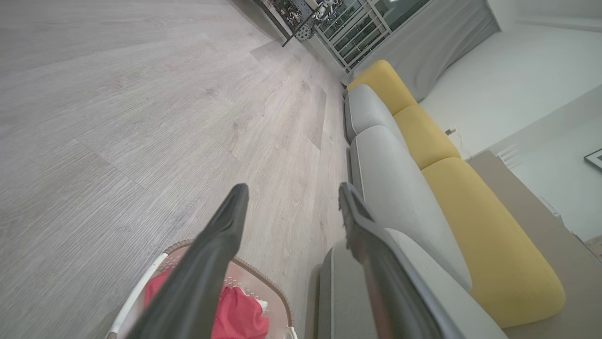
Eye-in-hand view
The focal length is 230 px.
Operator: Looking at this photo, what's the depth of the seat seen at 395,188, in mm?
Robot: It's 1176 mm away.
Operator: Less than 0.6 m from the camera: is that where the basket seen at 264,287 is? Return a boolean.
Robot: true
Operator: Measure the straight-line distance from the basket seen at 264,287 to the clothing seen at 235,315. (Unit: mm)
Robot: 84 mm or so.
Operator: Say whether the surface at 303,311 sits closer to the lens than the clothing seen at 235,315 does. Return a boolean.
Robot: false
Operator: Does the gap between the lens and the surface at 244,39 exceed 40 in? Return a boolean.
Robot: true
